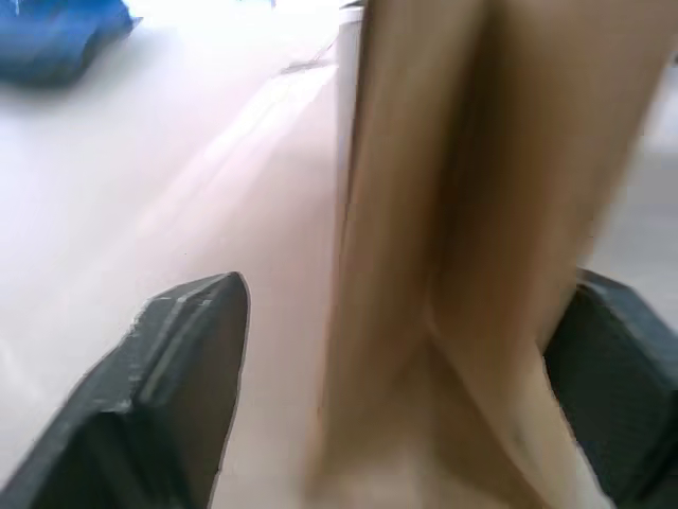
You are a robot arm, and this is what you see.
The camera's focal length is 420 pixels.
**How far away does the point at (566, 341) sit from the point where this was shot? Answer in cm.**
7.7 cm

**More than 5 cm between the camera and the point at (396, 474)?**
Yes

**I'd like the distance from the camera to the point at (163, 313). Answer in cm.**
6.8 cm

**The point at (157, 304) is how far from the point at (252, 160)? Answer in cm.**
21.8 cm

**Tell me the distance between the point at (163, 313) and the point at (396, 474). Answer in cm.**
7.2 cm

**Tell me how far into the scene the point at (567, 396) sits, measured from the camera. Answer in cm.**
7.7 cm

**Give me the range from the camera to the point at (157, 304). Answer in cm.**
7.0 cm

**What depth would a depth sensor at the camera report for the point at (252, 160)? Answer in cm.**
27.5 cm

